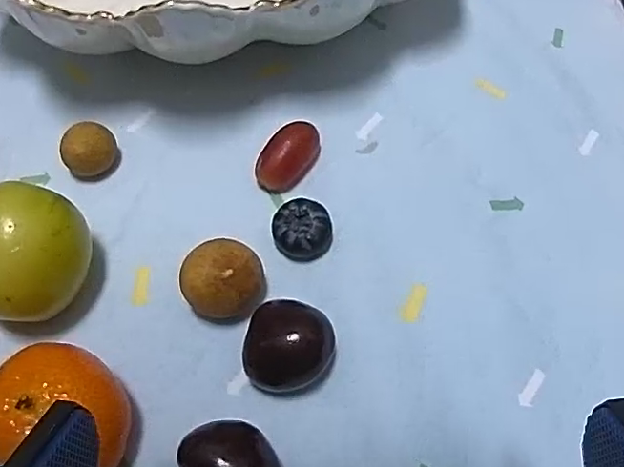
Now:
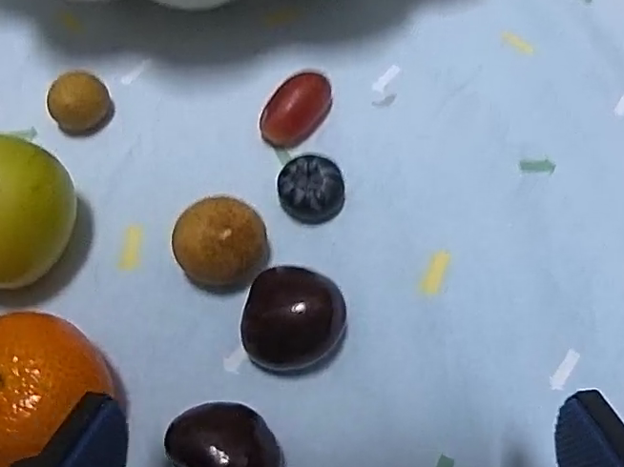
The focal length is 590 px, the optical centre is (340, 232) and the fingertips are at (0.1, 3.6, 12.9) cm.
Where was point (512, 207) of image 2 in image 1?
[484, 242]
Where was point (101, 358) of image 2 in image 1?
[120, 384]
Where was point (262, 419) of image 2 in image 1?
[262, 435]
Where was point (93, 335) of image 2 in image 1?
[111, 364]
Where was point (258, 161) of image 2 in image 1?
[254, 206]
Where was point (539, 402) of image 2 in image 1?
[509, 416]
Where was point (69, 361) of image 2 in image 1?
[93, 386]
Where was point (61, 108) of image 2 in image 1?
[73, 156]
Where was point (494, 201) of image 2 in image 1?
[468, 237]
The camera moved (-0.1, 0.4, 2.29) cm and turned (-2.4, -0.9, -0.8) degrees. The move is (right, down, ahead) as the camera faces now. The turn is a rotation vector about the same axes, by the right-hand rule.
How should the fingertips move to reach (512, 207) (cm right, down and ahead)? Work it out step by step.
In image 1: (484, 242)
Lens distortion: too large to triangulate
Estimated depth ≈ 19.4 cm
Right of the camera ≈ 5.9 cm
Down from the camera ≈ -0.9 cm
From the fingertips = (right, down, depth) - fingertips = (5.9, -0.9, 19.4) - (0.1, 3.6, 12.9) = (5.8, -4.5, 6.5) cm
Between the fingers? no
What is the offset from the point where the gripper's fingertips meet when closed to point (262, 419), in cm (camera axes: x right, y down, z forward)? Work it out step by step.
In image 1: (262, 435)
Lens distortion: too large to triangulate
Estimated depth ≈ 14.8 cm
Right of the camera ≈ -2.0 cm
Down from the camera ≈ 4.9 cm
From the fingertips = (right, down, depth) - fingertips = (-2.0, 4.9, 14.8) - (0.1, 3.6, 12.9) = (-2.1, 1.3, 1.9) cm
Between the fingers? maybe
